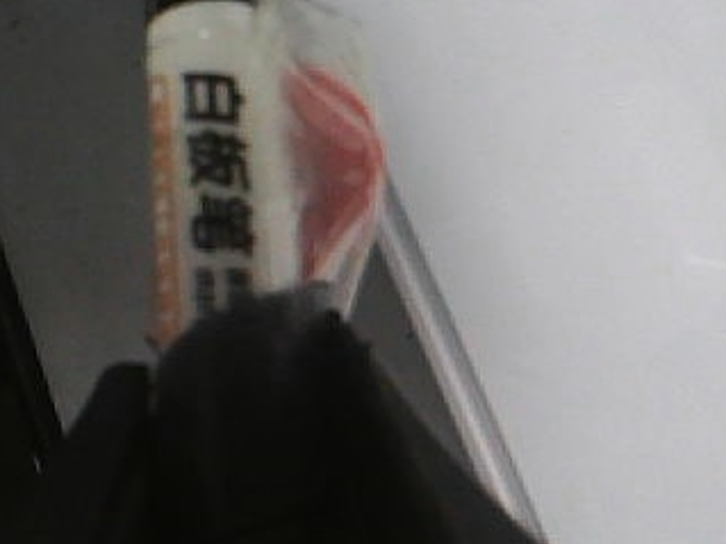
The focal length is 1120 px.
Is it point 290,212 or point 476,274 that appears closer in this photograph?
point 290,212

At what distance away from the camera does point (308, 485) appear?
0.089 m

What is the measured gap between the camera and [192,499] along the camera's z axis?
8.6 cm

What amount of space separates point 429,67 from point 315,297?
0.917ft

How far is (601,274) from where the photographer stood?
0.370m

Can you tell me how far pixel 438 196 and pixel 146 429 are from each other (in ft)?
1.015

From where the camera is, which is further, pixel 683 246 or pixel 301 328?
pixel 683 246

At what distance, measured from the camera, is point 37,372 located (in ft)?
3.400

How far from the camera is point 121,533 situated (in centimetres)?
8.4

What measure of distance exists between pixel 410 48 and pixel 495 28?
0.122ft

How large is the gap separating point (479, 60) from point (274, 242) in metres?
0.268

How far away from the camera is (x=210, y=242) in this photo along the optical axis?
4.79 inches

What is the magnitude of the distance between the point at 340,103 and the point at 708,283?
23.1 centimetres

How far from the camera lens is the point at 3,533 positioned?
0.268ft

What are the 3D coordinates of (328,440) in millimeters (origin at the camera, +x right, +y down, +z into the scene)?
(-3, 15, 101)

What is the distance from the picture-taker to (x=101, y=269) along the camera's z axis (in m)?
1.076

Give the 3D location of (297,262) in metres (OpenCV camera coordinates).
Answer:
(-0.007, -0.001, 0.128)

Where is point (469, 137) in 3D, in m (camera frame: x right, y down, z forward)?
(0.037, -0.046, 0.390)

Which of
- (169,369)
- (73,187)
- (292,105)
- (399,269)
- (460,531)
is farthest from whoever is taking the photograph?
(73,187)

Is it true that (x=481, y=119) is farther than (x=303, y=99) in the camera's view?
Yes

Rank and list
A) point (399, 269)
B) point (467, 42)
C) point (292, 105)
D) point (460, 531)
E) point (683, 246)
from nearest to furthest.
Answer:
point (460, 531) → point (292, 105) → point (683, 246) → point (467, 42) → point (399, 269)

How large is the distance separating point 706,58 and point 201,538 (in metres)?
0.277

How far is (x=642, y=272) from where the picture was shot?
359mm
